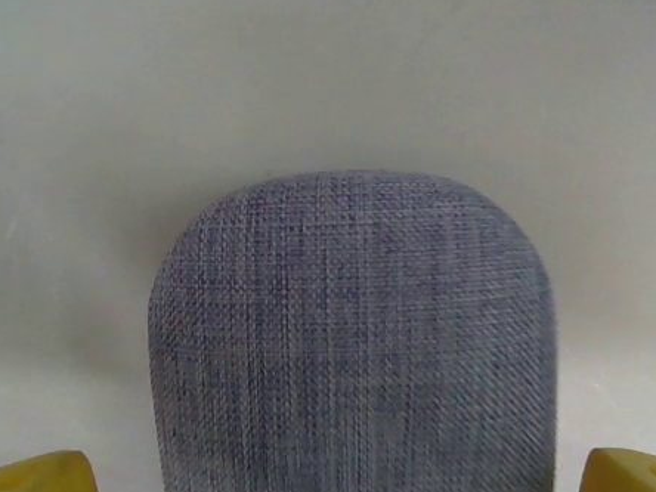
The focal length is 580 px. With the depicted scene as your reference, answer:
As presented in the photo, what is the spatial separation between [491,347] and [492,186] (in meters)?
0.03

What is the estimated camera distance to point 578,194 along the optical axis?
10.4 centimetres

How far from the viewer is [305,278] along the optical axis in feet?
0.27

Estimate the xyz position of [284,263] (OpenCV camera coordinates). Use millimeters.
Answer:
(-6, 3, 83)

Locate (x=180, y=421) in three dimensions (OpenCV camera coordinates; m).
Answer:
(-0.023, 0.027, 0.089)

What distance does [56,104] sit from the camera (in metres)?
0.10

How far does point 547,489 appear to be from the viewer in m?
0.09

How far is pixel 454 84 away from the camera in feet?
0.32

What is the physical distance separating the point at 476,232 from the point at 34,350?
86 millimetres

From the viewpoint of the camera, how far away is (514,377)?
0.09 meters

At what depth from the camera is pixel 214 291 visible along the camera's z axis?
8.4 cm

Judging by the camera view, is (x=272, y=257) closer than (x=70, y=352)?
Yes

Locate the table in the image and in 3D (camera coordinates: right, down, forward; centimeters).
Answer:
(297, 45), at (-0.5, -3.3, 9.5)

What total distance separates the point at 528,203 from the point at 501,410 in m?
0.04

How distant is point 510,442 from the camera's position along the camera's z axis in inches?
3.48

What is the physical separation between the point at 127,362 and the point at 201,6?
0.07m
